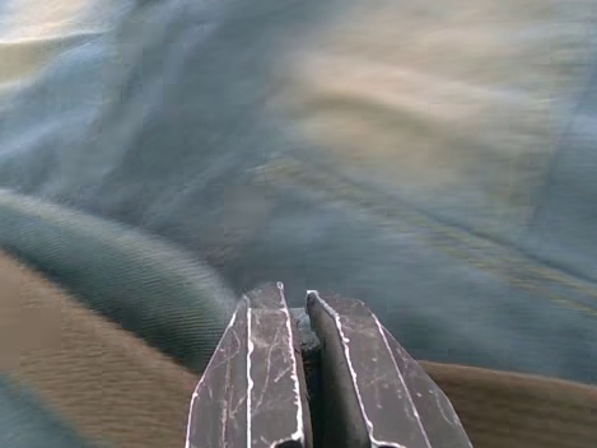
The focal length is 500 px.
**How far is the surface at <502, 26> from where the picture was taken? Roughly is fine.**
About 19 centimeters

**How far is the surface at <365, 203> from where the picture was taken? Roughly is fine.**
About 16 centimeters

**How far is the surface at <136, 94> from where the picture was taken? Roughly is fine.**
About 21 centimeters

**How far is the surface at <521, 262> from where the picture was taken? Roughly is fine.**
About 14 centimeters

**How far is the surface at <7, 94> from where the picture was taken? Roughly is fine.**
About 25 centimeters

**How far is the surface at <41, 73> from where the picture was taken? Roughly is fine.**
About 25 centimeters

